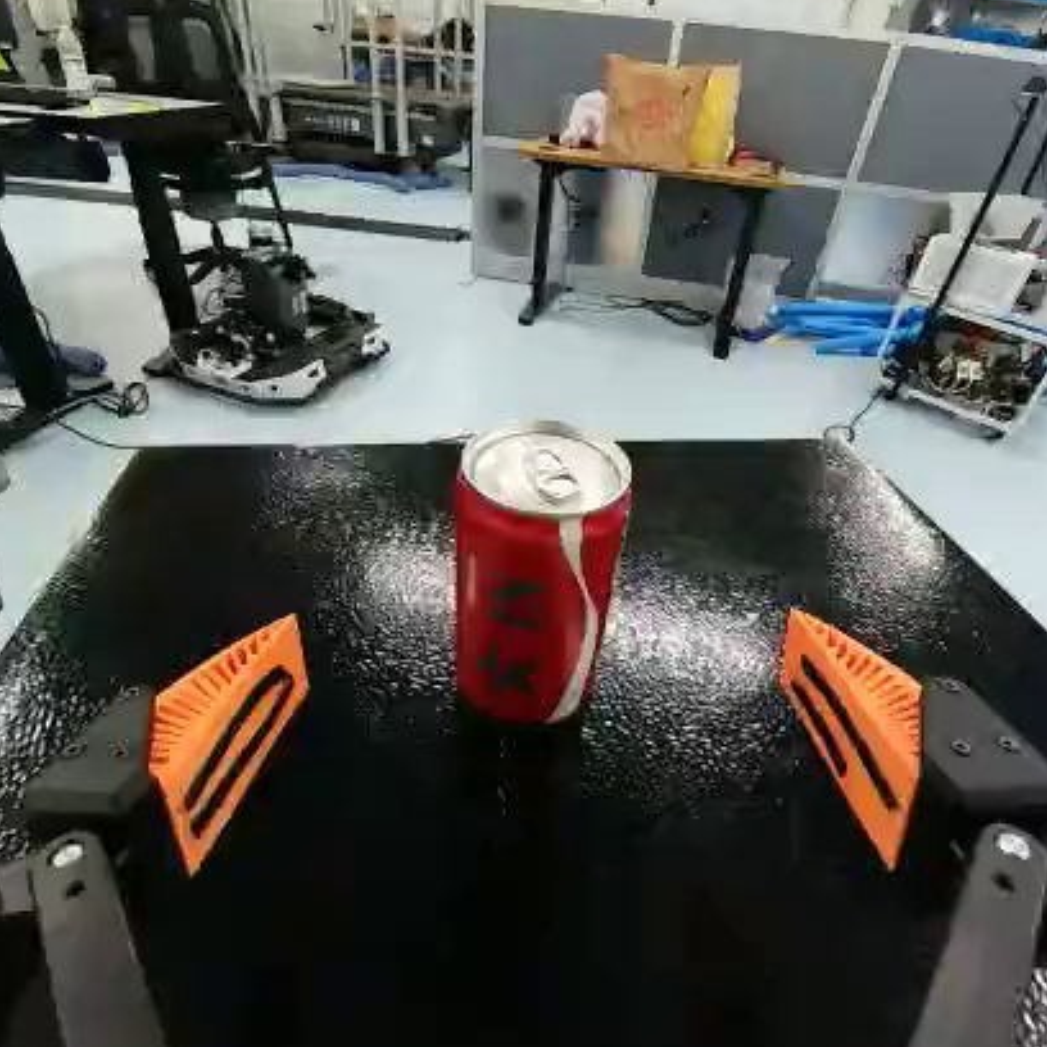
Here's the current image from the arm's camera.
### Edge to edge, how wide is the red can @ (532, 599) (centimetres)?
5.3 cm wide.

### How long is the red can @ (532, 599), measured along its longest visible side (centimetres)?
It's 11.1 cm long.

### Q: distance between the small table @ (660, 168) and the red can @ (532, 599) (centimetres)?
Roughly 231.0 cm.

